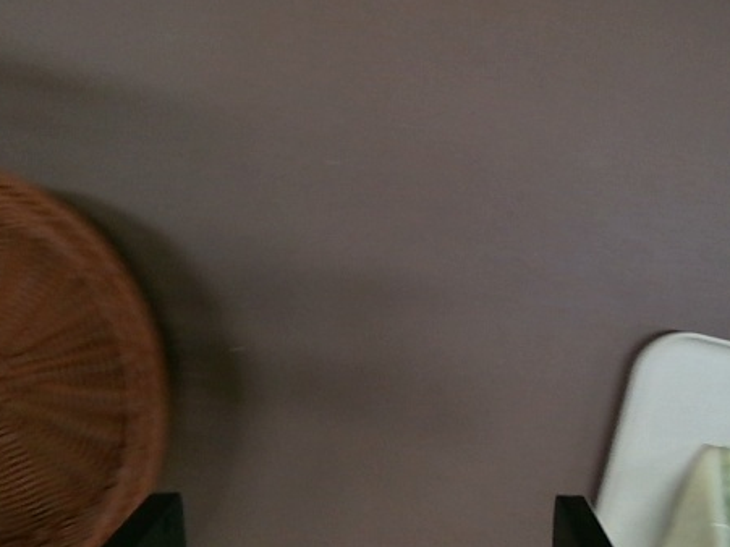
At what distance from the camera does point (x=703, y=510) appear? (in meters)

Approx. 0.384 meters.

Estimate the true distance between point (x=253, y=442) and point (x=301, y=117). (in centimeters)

Approx. 22.4 centimeters.

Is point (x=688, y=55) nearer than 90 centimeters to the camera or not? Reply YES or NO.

YES.

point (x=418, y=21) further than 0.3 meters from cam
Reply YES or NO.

YES.

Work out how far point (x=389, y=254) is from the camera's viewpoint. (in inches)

Approx. 16.6 inches.

